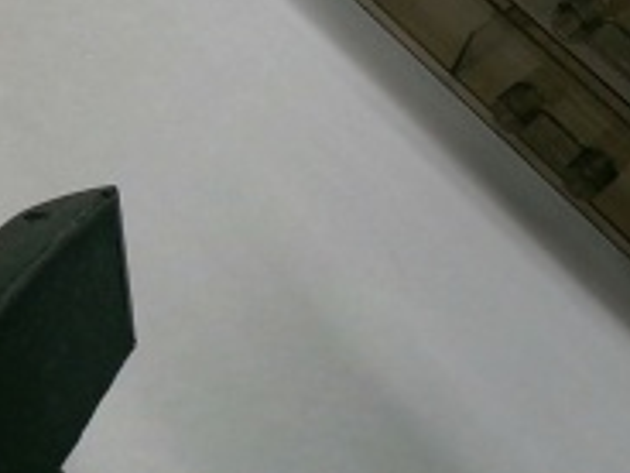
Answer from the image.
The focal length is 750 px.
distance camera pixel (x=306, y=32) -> Approx. 8.3 in.
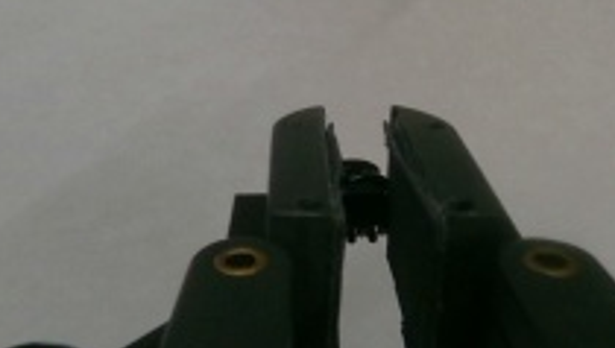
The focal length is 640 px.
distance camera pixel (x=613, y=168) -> Approx. 7.0 in.
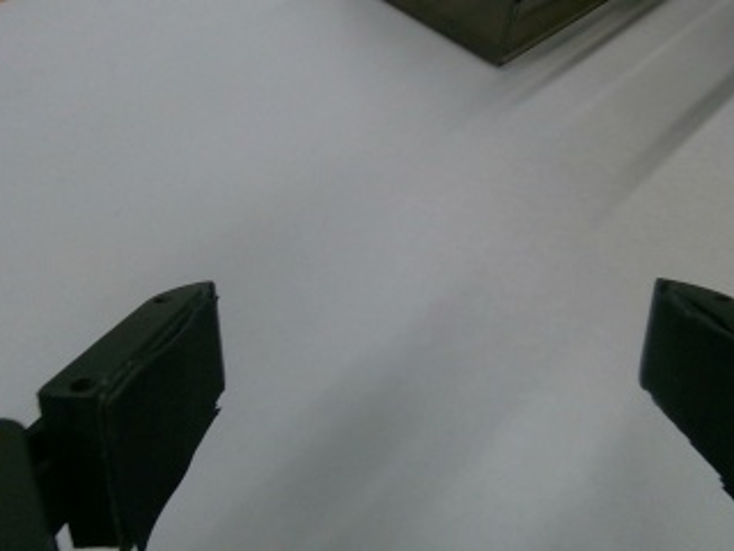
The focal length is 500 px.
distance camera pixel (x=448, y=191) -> Approx. 8.3 in.
